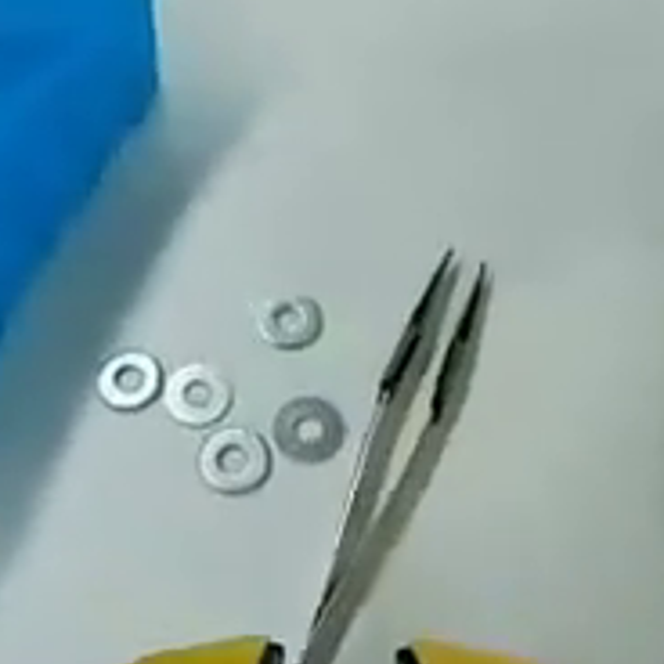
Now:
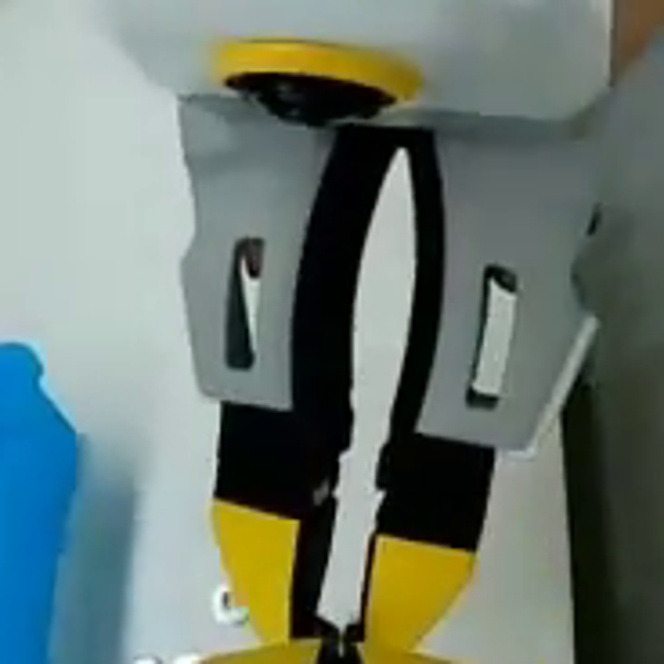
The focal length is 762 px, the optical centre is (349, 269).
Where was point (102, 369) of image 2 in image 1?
[221, 38]
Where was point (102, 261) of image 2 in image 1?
out of view
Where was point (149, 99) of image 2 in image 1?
out of view
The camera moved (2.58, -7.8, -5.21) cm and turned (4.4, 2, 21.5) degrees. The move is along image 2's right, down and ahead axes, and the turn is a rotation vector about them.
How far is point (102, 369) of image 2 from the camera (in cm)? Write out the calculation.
In image 1: (221, 38)
Lens distortion: too large to triangulate
Estimated depth: about 30.4 cm
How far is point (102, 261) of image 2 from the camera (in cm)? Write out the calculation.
In image 1: out of view, so can't triangulate
Estimated depth: about 34.3 cm
